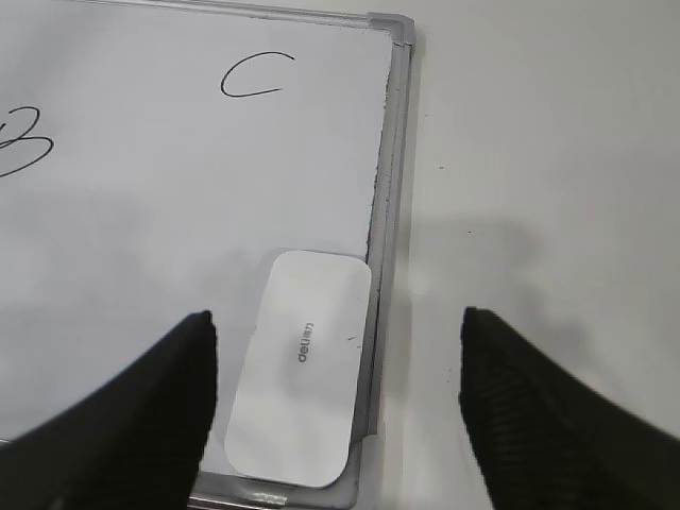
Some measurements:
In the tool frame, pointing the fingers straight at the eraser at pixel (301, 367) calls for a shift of 2 centimeters to the left and 11 centimeters down.
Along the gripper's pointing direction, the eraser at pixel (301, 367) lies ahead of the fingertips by 13 centimeters.
